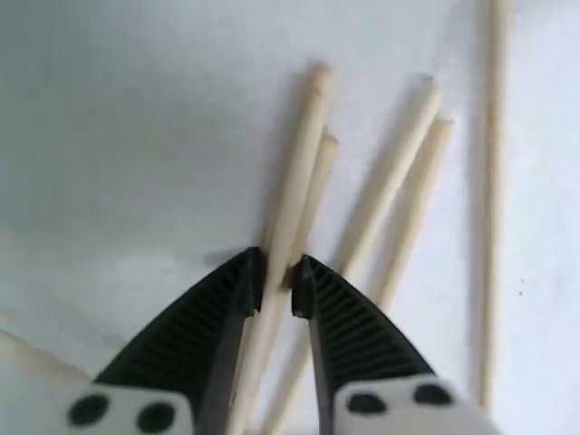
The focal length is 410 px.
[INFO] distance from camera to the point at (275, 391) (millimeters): 149
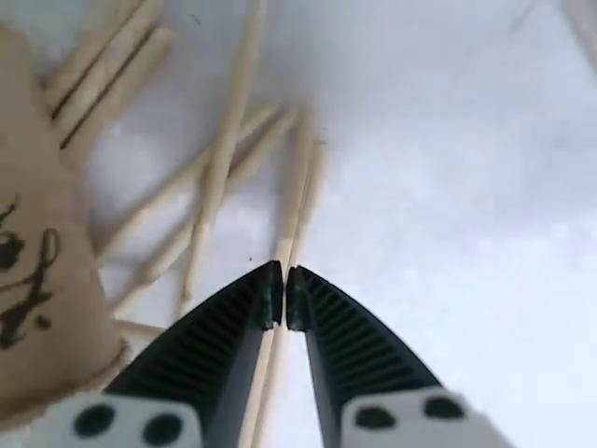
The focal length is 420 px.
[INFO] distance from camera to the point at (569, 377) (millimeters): 168
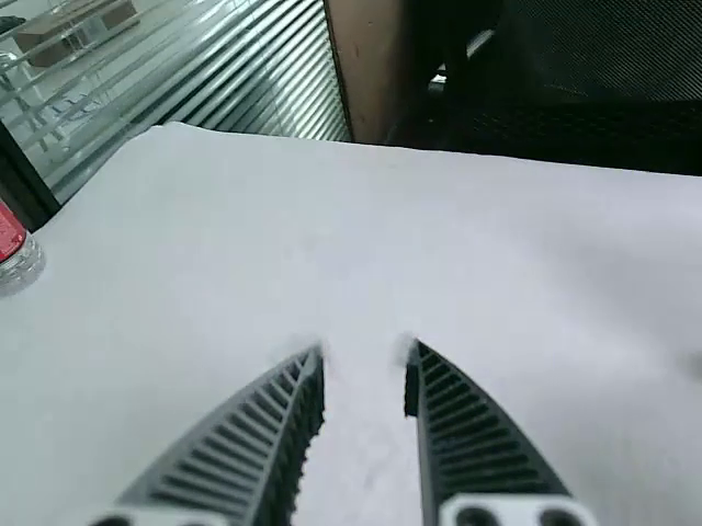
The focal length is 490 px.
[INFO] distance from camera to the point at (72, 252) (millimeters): 462
